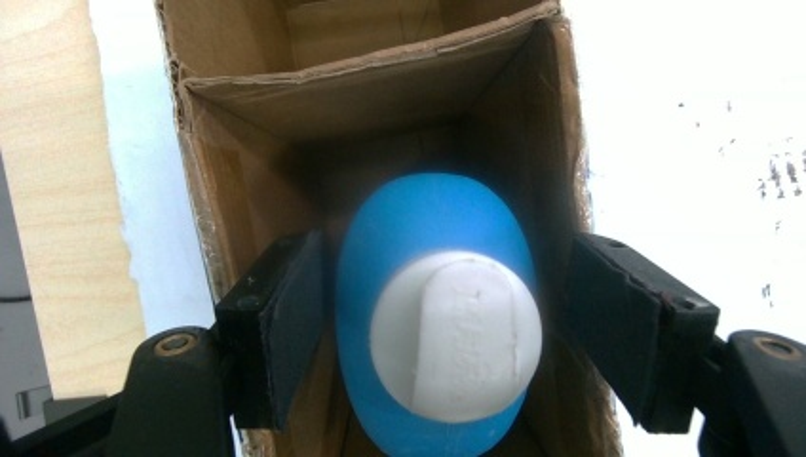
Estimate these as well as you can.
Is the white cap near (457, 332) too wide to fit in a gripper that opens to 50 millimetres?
no
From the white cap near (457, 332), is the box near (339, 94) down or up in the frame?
up
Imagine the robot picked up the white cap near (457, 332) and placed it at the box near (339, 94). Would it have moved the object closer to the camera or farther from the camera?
farther
